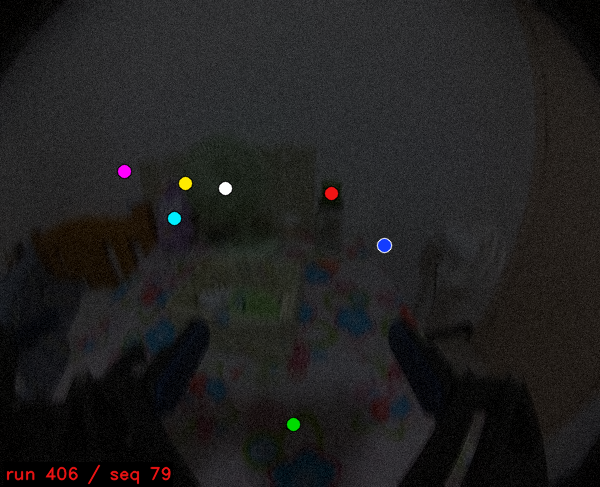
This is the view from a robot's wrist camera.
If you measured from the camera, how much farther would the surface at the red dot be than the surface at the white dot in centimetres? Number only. 10.9
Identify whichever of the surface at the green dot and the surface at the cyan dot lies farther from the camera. surface at the cyan dot
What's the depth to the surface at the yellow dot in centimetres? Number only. 48.5
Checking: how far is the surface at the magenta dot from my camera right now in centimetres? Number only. 60.5
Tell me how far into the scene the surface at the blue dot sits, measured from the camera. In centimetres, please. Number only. 81.1
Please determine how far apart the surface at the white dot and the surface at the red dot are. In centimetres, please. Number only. 26.4
